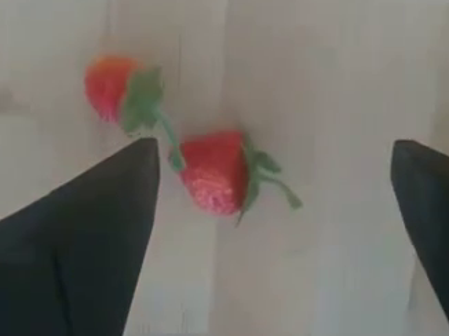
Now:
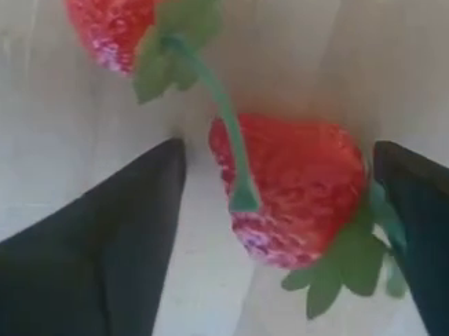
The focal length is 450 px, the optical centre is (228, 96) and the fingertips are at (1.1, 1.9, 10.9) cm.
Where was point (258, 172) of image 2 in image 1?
[194, 161]
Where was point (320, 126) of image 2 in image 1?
[228, 139]
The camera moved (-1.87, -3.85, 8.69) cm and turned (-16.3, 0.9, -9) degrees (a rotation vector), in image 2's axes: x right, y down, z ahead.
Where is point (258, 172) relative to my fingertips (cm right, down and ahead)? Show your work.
Same point in image 1: (194, 161)
Lens distortion: small
Without the rotation = (194, 161) rotated by (16.3, -0.9, 9) degrees = (187, 26)
Shift in y = 26 − 172 = -146 px
Pixels from centre = 26 − 96 = -70 px
Depth = (focal length × move down − pixels from centre × move ahead) ÷ shift = (450 × (-3.85) − (-70) × 8.69) ÷ (-146) = (-1732.5 − (-608.3)) ÷ (-146) = -1124.2 ÷ (-146) = 7.7 cm
Right of the camera = (x − centre x) × depth ÷ focal length = (258 − 228) × 7.7 ÷ 450 = 0.5 cm
Down from the camera = (y − centre y) × depth ÷ focal length = (172 − 96) × 7.7 ÷ 450 = 1.3 cm
From the fingertips = (right, down, depth) − fingertips = (0.5, 1.3, 7.7) − (1.1, 1.9, 10.9) = (-0.6, -0.6, -3.2) cm
Would closing now pinch that exact spot? maybe
